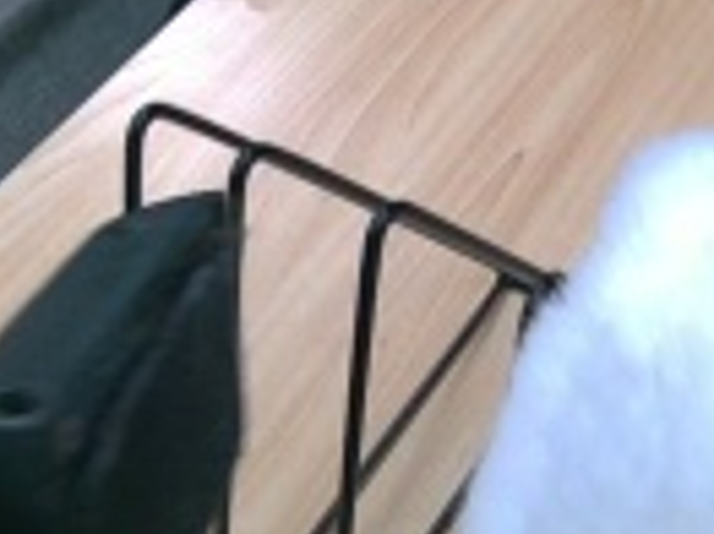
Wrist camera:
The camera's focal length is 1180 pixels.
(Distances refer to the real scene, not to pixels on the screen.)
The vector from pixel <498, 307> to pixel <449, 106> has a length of 99 mm.
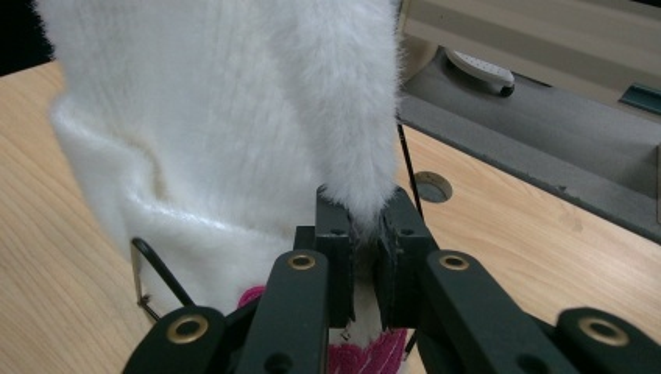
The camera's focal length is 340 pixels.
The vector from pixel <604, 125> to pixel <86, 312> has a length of 2001 mm.
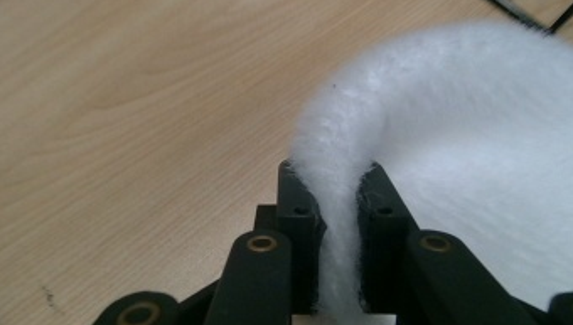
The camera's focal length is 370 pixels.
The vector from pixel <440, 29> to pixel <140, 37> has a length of 159 mm.
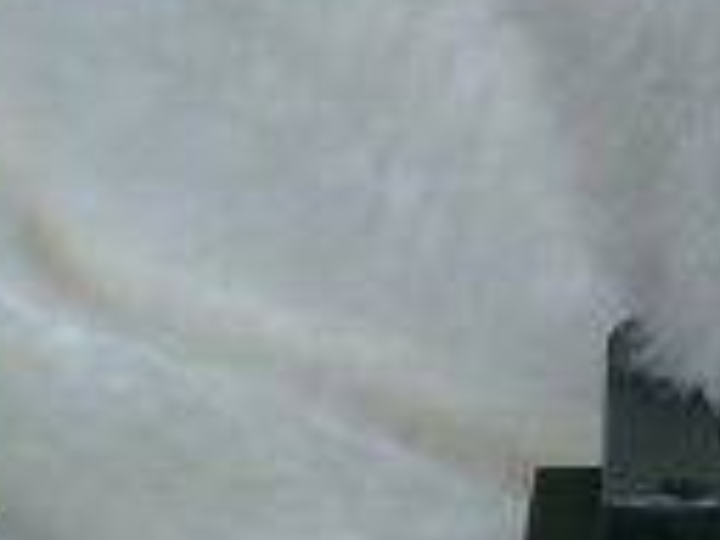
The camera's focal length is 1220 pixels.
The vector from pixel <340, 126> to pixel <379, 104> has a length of 7 mm.
